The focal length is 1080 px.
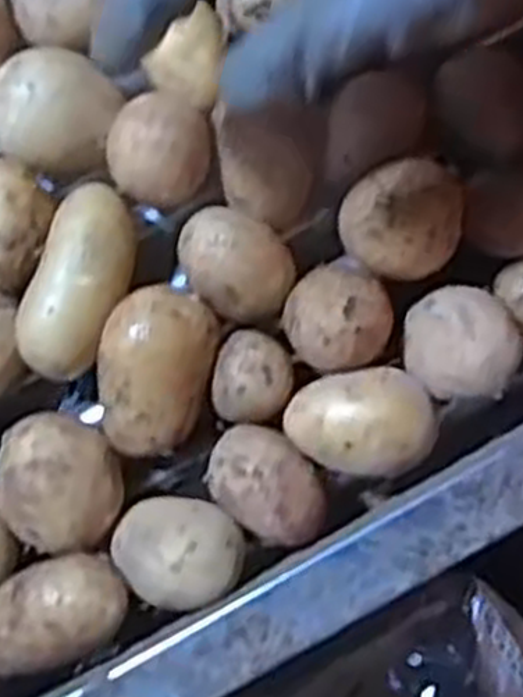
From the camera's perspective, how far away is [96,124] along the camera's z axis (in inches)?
16.68

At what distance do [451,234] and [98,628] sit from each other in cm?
18.7

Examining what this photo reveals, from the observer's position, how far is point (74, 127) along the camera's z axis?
0.422 meters

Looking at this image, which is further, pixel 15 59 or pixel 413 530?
pixel 15 59

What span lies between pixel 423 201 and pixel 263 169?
0.214ft

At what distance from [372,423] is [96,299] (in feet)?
0.366

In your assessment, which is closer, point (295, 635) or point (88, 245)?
point (295, 635)

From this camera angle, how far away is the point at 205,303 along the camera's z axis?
16.05 inches

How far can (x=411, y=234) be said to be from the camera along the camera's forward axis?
15.26 inches

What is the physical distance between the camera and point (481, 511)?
371mm

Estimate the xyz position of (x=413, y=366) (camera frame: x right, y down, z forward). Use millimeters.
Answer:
(57, 7, 402)

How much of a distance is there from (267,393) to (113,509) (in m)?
0.071

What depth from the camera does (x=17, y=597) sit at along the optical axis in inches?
15.17

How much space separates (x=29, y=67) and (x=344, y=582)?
8.92 inches

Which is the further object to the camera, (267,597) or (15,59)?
(15,59)

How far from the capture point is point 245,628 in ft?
1.213

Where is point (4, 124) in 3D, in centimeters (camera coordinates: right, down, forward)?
(-9.8, -8.6, 41.4)

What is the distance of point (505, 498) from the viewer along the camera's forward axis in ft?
1.219

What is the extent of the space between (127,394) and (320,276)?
8.4cm

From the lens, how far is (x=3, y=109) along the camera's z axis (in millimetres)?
413

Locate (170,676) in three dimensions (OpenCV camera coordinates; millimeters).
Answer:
(-31, 110, 370)
